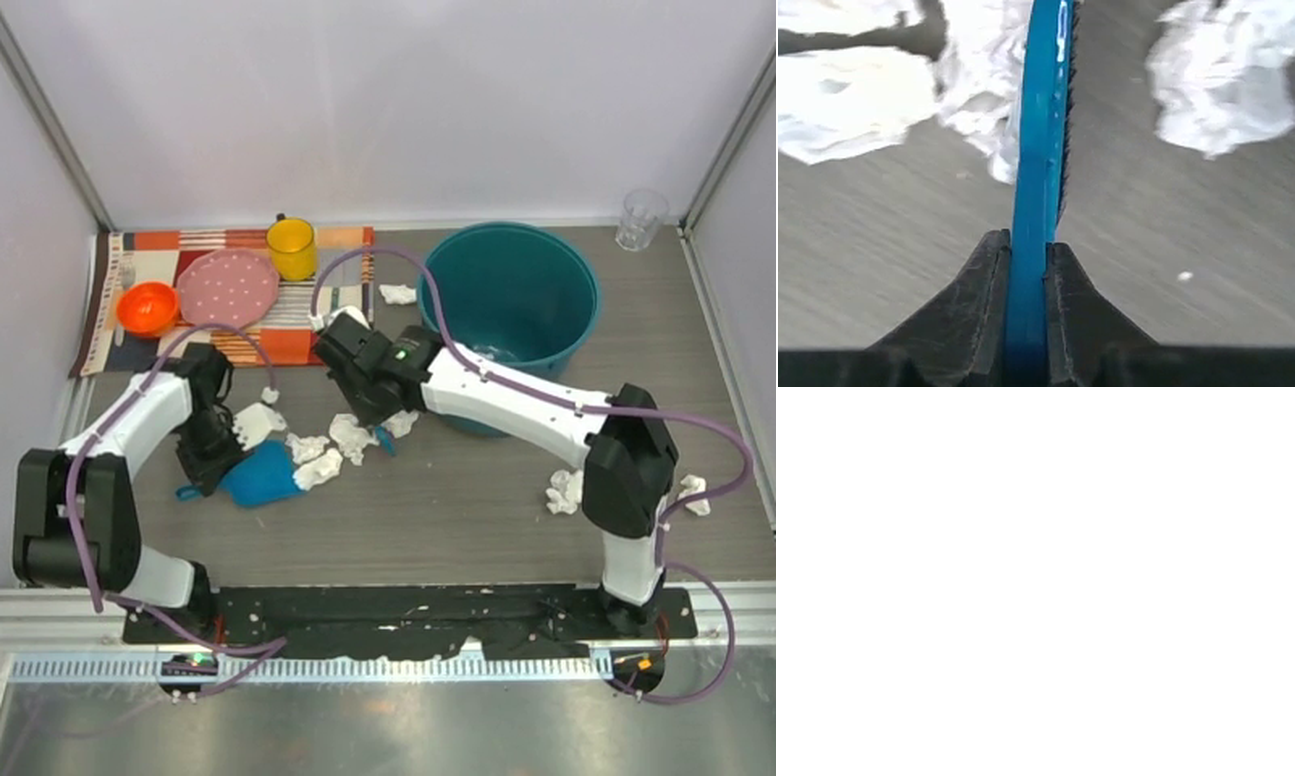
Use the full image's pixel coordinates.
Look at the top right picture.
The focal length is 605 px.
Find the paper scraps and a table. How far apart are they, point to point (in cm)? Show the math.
Paper scraps: at (839, 94), depth ≈ 24.7 cm
Table: at (1283, 273), depth ≈ 28.1 cm
Offset across the image ≈ 21.2 cm
Depth offset = 28.1 - 24.7 = 3.4 cm
Distance = √(offset across the image² + depth offset²) = √(21.2² + 3.4²) = 21.5 cm
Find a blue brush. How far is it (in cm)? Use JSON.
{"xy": [1044, 73], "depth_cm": 15.7}
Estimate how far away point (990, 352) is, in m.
0.079
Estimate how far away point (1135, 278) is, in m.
0.282
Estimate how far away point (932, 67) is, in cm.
24.7
